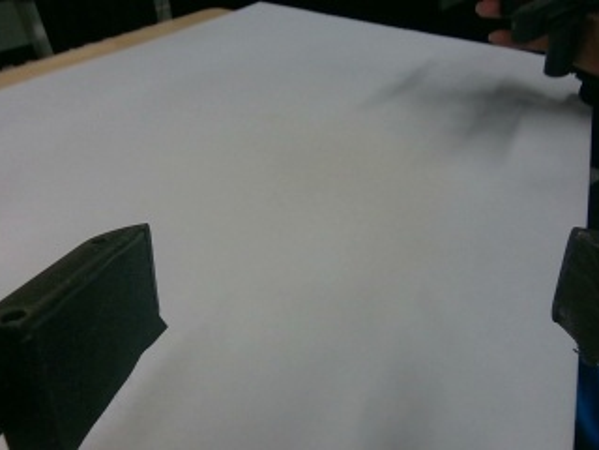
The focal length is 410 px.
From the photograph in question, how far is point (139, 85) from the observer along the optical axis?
406mm

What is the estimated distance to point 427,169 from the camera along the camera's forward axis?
305 millimetres

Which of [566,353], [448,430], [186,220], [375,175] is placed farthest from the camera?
[375,175]

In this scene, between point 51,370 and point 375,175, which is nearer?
point 51,370

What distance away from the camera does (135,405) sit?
16.8 cm

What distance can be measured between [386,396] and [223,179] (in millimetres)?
182

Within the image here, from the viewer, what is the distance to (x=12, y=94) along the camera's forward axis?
1.259 feet

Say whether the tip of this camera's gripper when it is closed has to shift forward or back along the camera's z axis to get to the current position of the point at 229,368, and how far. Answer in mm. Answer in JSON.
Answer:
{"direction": "forward", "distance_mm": 68}

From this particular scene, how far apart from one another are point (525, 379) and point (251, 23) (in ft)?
1.835

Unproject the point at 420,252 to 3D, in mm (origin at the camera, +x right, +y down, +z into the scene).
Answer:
(72, 16, 238)

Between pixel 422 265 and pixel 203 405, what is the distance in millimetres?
136

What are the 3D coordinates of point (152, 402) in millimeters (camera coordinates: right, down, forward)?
(-60, 73, 169)

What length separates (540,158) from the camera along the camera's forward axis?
32.2cm

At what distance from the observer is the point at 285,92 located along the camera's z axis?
1.324 feet

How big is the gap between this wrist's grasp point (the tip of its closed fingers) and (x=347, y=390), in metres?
0.088

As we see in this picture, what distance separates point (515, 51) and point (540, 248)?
1.307 ft

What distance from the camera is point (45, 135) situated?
1.081 ft

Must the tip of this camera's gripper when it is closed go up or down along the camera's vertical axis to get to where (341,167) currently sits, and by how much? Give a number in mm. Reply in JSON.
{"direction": "up", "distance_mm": 50}

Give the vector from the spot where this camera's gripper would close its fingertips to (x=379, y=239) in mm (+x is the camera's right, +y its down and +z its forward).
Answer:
(34, 1, 133)

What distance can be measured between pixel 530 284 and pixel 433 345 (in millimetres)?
76

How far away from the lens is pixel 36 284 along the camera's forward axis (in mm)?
68

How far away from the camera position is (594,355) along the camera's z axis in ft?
0.250

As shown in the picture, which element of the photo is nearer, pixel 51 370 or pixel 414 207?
pixel 51 370

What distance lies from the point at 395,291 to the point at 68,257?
0.170 meters

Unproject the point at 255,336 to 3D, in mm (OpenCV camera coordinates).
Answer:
(-21, 53, 193)

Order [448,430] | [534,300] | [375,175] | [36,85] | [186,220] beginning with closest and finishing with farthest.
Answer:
1. [448,430]
2. [534,300]
3. [186,220]
4. [375,175]
5. [36,85]

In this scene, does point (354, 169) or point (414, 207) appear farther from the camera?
point (354, 169)
